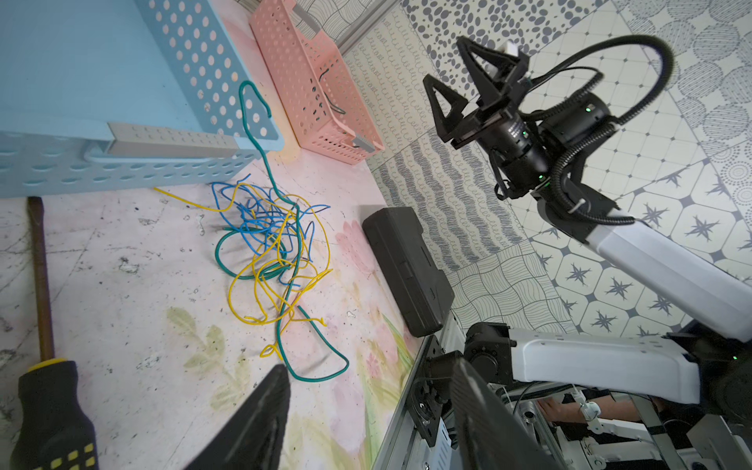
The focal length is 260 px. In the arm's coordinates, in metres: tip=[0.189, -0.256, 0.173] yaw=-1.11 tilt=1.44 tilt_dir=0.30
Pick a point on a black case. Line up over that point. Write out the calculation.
Black case: pixel (406, 269)
Where the gripper would land: (161, 460)
Gap right in the picture ≈ 0.239 m
Gap up in the picture ≈ 0.288 m
Picture right, in the arm's axes = (cos(yaw), sin(yaw)) = (cos(-1.11), sin(-1.11)) = (0.445, -0.896)
Picture up, in the arm's axes = (-sin(yaw), cos(yaw)) = (0.896, 0.445)
Move = gap right × picture right + gap up × picture up = 0.239 × (0.445, -0.896) + 0.288 × (0.896, 0.445) = (0.364, -0.086) m
Goal = tip + move = (0.189, -0.256) + (0.364, -0.086) = (0.553, -0.342) m
Length of the move = √(0.364² + (-0.086)²) = 0.374 m
Lined up already (within 0.02 m)? 0.374 ≥ 0.02, so no
